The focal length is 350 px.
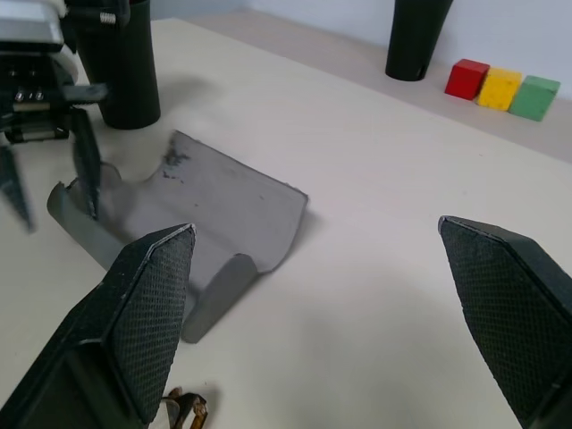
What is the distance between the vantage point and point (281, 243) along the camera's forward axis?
0.823 ft

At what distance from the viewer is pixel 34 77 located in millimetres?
218

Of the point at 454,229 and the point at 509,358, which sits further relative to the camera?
the point at 454,229

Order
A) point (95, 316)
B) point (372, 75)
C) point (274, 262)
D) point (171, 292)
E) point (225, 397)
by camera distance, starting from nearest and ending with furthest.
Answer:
point (95, 316) < point (171, 292) < point (225, 397) < point (274, 262) < point (372, 75)

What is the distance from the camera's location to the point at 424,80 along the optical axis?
532 mm

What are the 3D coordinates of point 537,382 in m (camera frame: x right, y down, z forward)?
(0.046, 0.030, 0.063)

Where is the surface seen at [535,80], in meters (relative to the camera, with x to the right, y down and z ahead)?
(0.318, -0.167, 0.441)

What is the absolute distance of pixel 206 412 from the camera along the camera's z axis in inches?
6.51

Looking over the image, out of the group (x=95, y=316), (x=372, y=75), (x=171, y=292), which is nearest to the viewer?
(x=95, y=316)

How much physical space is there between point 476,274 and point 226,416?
138mm

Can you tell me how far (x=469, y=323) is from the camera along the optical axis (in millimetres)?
86

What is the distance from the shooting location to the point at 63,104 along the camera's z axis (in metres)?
0.227

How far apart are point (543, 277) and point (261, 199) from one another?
8.67 inches

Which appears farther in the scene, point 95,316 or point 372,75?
point 372,75

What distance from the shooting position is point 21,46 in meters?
0.206

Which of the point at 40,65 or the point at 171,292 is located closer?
the point at 171,292

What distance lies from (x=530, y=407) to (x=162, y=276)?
0.249 feet

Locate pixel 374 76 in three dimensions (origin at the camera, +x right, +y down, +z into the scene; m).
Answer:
(0.138, -0.208, 0.535)

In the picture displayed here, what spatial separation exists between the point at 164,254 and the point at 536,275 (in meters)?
0.075

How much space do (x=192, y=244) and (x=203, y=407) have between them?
0.104 metres

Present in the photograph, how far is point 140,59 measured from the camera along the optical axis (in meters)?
0.334

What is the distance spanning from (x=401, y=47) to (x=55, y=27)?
0.441 metres

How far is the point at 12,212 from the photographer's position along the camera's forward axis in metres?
0.265
